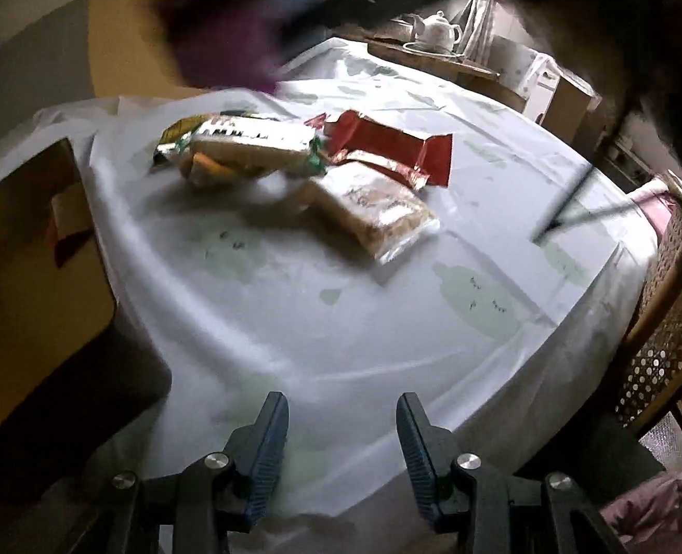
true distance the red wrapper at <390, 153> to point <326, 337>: 20.2 cm
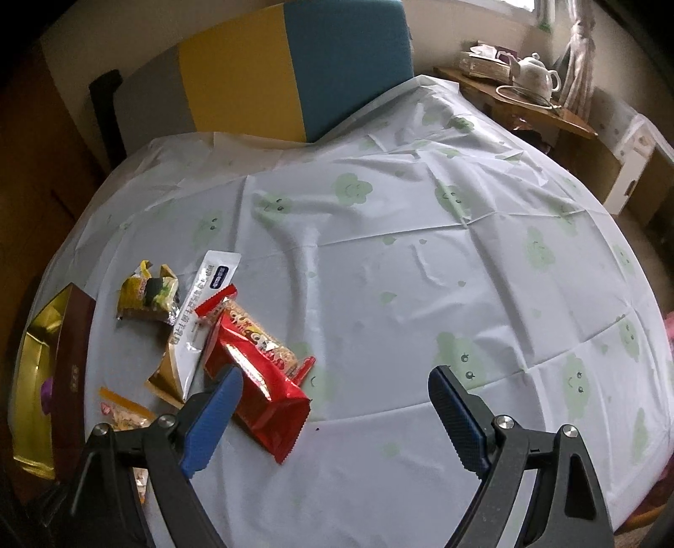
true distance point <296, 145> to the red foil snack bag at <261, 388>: 76.8 cm
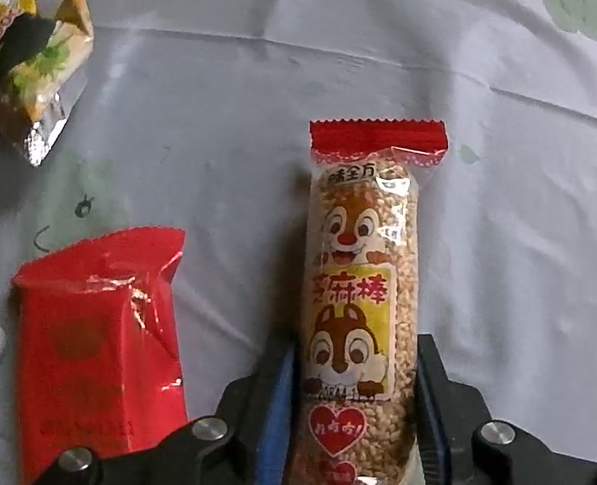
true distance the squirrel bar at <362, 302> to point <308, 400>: 2.7 cm
